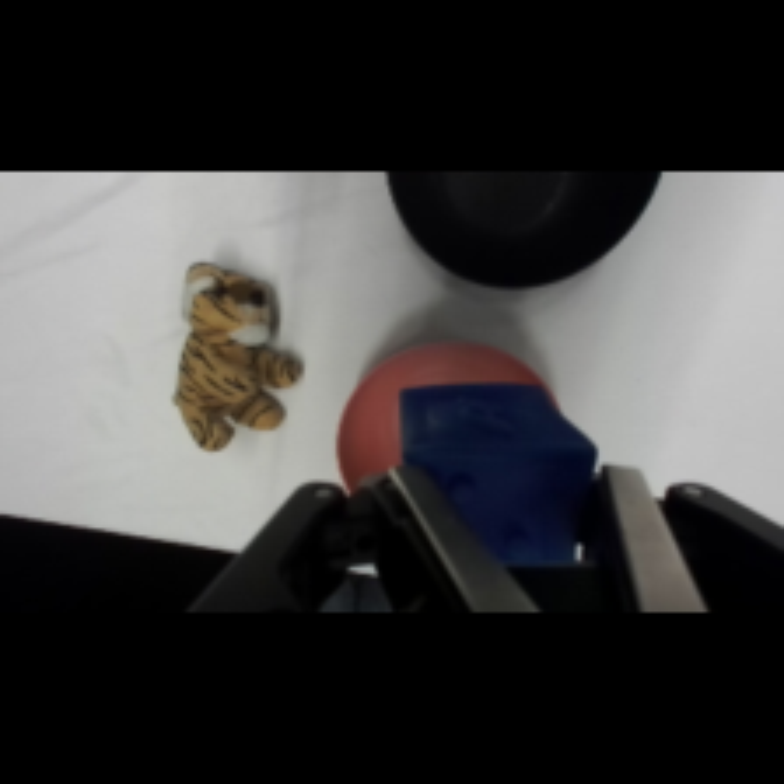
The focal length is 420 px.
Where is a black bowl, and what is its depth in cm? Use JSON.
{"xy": [523, 218], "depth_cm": 33.1}
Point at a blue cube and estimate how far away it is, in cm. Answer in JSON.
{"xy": [491, 470], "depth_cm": 11.8}
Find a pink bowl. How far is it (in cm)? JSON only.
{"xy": [383, 411], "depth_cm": 36.3}
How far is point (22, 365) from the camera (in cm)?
38.0
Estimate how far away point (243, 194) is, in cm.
33.5
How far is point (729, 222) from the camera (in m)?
0.333
